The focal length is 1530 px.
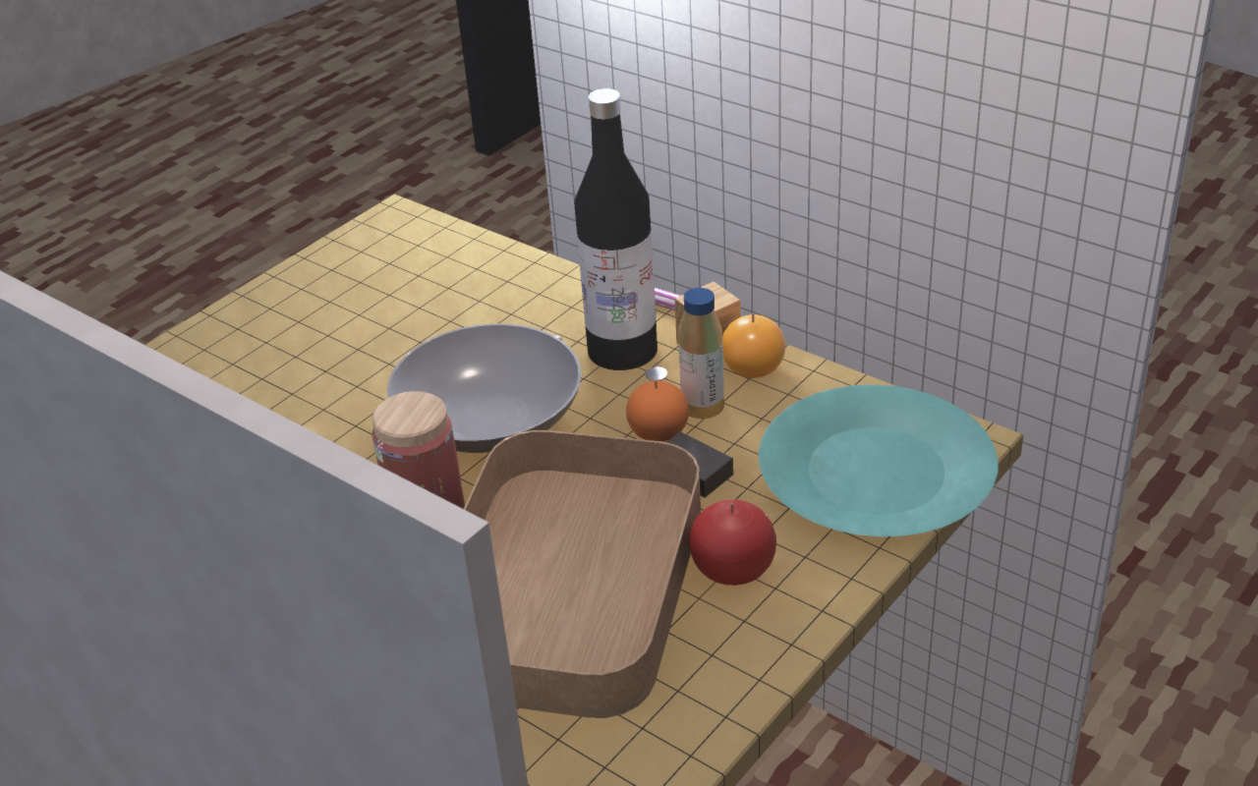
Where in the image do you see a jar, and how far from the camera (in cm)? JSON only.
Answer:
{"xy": [419, 443], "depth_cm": 135.9}

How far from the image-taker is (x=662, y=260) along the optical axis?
7.048 feet

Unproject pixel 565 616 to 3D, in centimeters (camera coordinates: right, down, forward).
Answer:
(-5.5, 19.5, 133.6)

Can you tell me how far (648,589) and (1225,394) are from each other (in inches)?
81.11

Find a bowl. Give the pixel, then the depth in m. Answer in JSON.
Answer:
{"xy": [492, 380], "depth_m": 1.611}

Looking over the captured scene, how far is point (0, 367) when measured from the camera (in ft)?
3.49

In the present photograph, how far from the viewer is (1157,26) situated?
1.52 metres

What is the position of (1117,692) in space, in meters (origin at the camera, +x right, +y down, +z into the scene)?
(0.785, 0.481, 2.456)

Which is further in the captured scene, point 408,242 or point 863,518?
point 408,242

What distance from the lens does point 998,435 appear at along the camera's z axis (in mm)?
1503

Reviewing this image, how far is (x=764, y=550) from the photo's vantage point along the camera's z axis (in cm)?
132.3

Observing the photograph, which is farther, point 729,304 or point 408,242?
point 408,242

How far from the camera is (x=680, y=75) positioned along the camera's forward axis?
1.95 m

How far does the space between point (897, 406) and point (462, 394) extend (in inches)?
17.65

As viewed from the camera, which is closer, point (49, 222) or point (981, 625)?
point (981, 625)

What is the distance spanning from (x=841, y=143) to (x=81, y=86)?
10.605ft

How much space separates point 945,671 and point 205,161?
8.666ft

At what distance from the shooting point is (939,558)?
2.11 meters

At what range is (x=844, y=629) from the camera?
1.31 m
